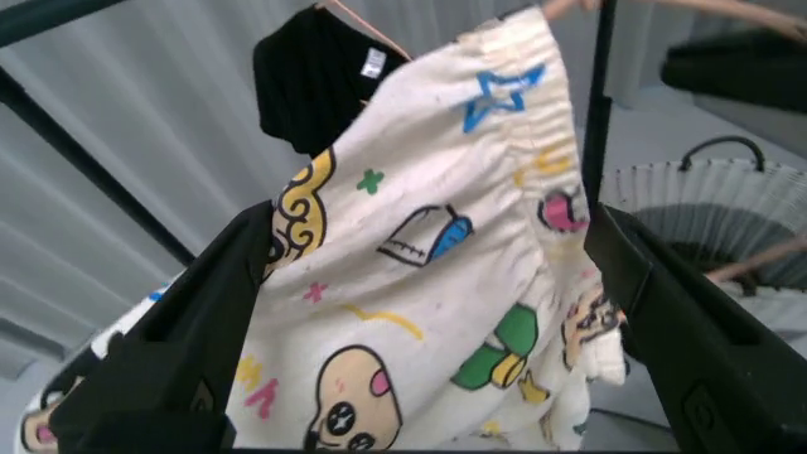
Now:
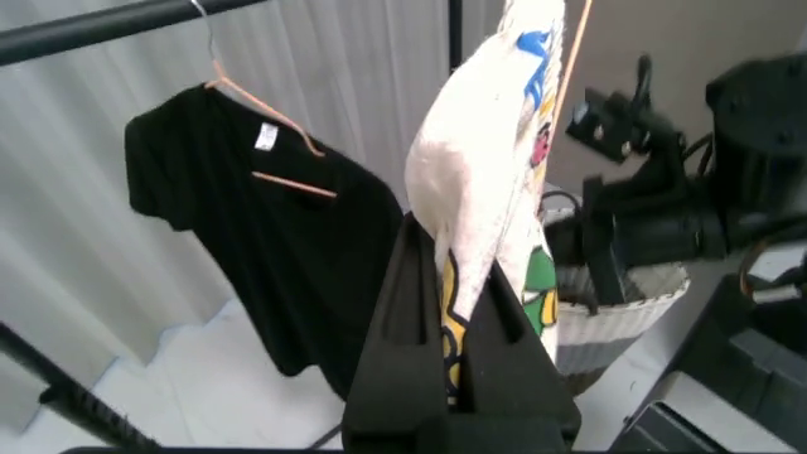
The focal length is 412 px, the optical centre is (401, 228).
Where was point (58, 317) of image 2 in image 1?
[222, 216]
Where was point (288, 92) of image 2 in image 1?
[421, 6]
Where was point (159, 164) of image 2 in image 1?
[280, 89]
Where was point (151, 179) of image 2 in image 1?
[275, 103]
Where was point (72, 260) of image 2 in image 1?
[230, 170]
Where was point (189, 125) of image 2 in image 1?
[302, 49]
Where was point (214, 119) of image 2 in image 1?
[324, 42]
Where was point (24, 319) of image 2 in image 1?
[199, 216]
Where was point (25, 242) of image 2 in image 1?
[197, 153]
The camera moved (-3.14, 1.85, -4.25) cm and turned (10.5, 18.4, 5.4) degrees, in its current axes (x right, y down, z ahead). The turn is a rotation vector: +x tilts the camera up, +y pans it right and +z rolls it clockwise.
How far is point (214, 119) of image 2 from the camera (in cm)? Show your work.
Same point in image 1: (324, 42)
Lens distortion: small
Without the rotation = (324, 42) rotated by (-10.5, -18.4, -5.4) degrees = (168, 125)
Shift in x = 168 - 214 = -46 px
Pixels from centre = 168 - 401 = -233 px
Depth = (focal length × move right - pixels from centre × move ahead) / shift = (412 × (-3.14) - (-233) × (-4.25)) / (-46) = (-1293.68 - 990.25) / (-46) = -2283.93 / (-46) = 49.7 cm
